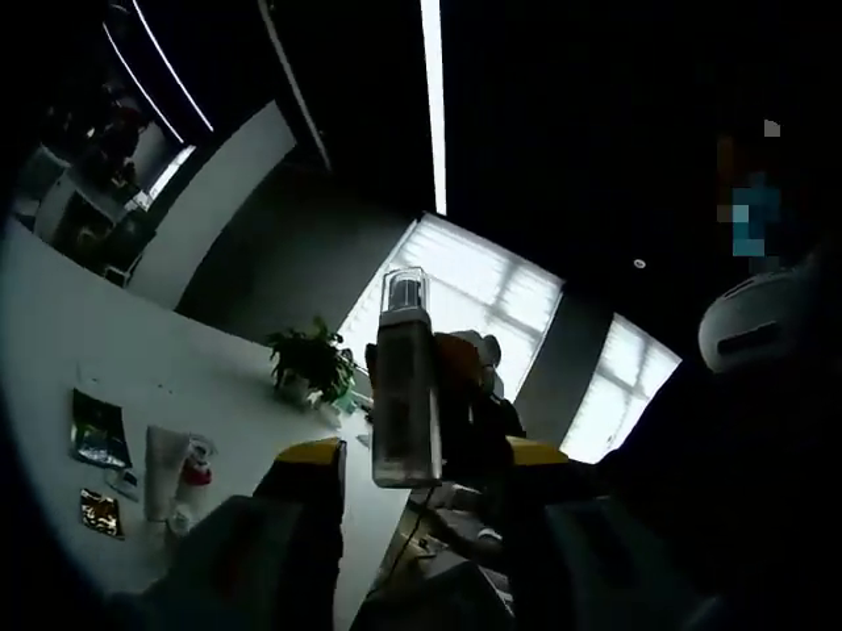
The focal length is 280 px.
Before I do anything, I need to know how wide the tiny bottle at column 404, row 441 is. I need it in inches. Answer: 1.1
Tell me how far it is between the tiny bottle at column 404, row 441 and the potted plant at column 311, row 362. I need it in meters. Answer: 0.991
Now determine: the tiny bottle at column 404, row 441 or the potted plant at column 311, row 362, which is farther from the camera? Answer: potted plant
